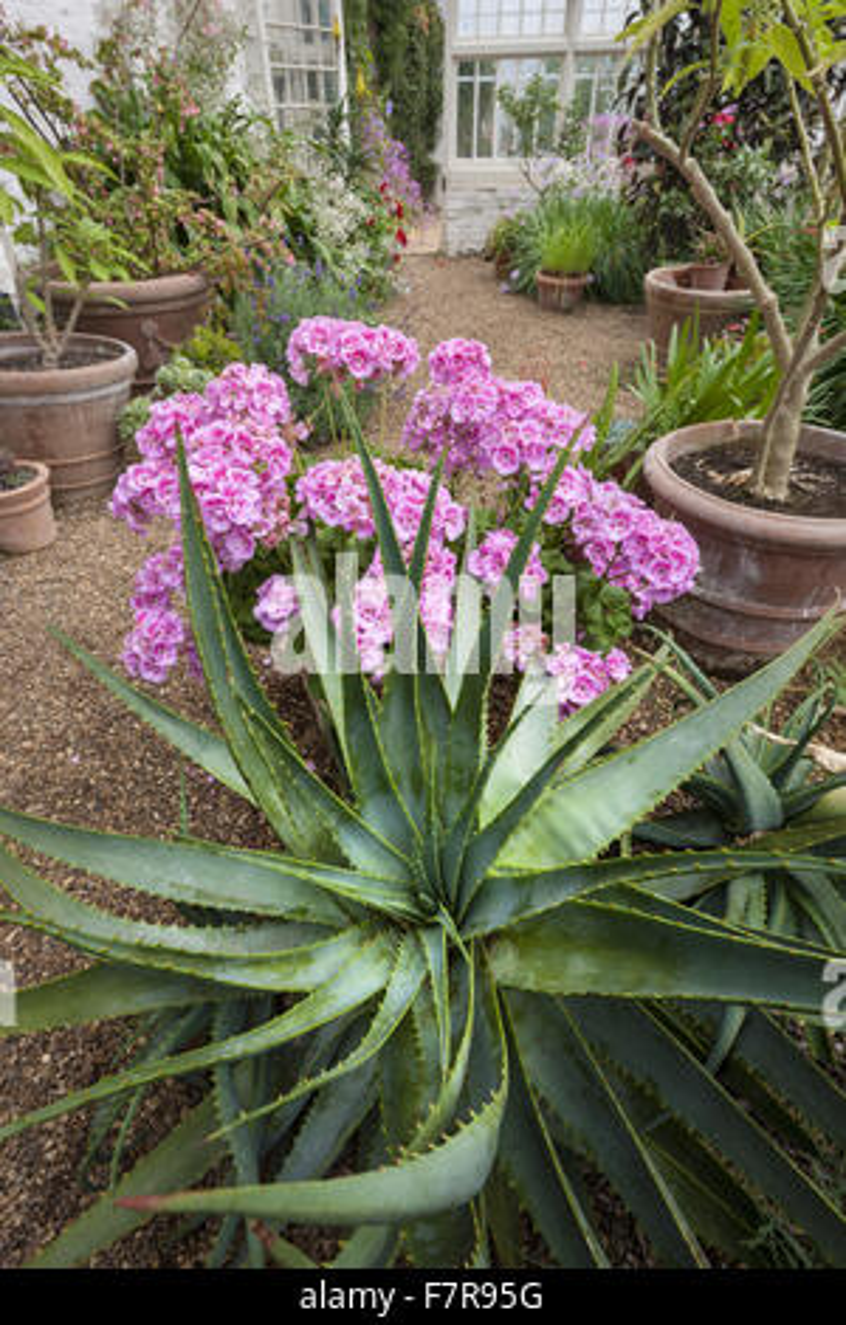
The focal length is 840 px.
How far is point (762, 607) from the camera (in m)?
1.839
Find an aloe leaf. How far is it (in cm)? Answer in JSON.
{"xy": [365, 1188], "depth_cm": 68.2}
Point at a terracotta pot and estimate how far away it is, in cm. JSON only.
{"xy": [142, 317], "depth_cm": 289.9}
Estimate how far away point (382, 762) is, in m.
1.022
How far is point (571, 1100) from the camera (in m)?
0.925
